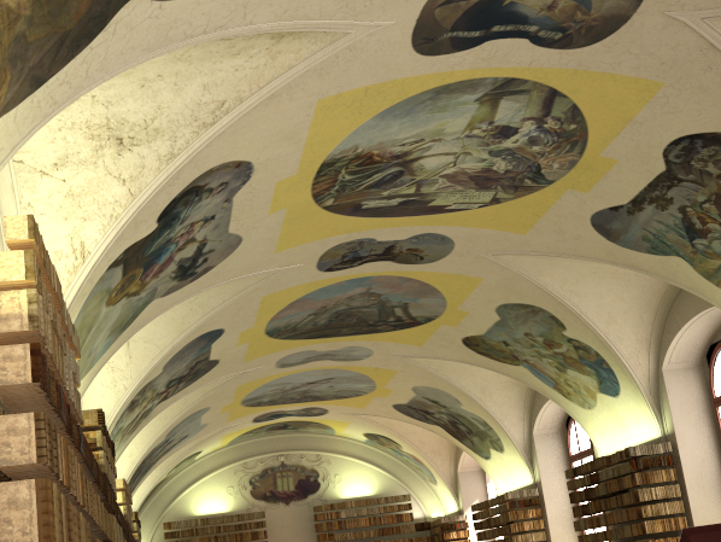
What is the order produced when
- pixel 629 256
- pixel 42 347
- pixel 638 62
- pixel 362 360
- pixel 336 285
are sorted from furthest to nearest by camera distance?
1. pixel 362 360
2. pixel 336 285
3. pixel 629 256
4. pixel 638 62
5. pixel 42 347

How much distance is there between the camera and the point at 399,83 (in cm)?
1250

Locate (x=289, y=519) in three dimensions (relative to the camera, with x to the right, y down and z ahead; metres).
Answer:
(-2.43, 8.54, 36.37)

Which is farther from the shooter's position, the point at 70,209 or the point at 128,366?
the point at 128,366

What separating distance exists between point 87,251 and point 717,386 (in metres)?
13.7

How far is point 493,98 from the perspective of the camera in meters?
13.4

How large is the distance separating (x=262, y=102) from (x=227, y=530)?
26095 millimetres

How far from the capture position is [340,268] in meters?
19.3

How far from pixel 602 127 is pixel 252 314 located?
28.0ft

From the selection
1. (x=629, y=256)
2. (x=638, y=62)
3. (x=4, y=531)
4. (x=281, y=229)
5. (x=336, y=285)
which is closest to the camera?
(x=4, y=531)

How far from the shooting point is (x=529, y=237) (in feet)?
59.1

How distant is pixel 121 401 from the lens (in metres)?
18.9

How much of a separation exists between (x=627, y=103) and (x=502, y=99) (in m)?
1.57

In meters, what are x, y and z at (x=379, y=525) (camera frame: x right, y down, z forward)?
(0.65, 8.85, 36.82)

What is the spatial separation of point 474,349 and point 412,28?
46.1ft

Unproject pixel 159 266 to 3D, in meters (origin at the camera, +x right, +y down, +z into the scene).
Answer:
(-2.65, -0.06, 14.07)

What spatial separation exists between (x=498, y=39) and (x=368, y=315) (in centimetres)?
1158

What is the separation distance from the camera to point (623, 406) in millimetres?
22029

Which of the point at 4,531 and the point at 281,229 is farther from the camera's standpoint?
the point at 281,229

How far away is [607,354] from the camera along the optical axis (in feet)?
69.3

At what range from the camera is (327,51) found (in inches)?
435

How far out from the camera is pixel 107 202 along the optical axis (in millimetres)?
11421
